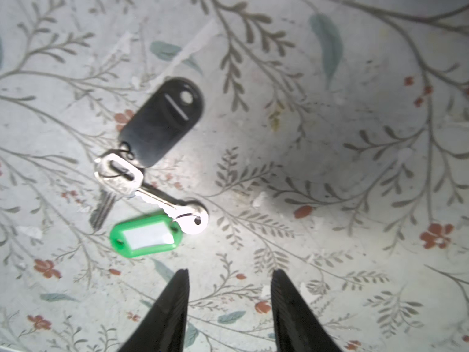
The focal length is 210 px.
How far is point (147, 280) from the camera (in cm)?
14.3
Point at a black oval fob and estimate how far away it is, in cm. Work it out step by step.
Pixel: (169, 114)
Edges: (132, 154), (195, 85)
Size in the image = √((195 - 132)² + (154 - 85)²) = 93 px
Physical size ≈ 4.5 cm
Distance from the camera = focal length × physical size / size in the image = 210 × 4.5 / 93 = 10.2 cm
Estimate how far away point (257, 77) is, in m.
0.091
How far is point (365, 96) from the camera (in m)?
0.093
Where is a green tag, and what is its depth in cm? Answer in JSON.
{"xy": [149, 235], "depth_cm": 12.2}
